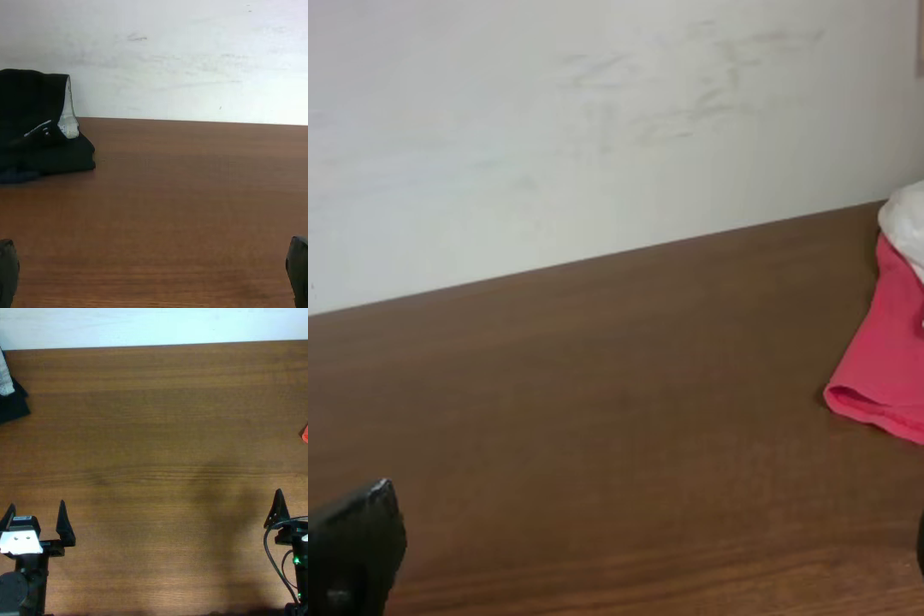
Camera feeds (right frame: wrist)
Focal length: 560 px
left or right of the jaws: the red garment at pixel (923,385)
That's right.
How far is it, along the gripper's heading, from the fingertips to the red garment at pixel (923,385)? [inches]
Around 8.9 inches to go.
